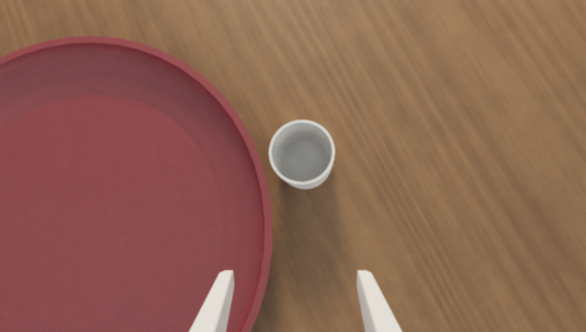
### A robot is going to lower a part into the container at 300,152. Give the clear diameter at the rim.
0.034 m.

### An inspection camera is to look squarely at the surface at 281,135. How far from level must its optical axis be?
2 degrees.

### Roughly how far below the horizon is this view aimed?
79 degrees.

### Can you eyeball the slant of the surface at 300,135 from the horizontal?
86 degrees.

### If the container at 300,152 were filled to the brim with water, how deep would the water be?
0.034 m.

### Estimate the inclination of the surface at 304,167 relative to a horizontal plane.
0 degrees.

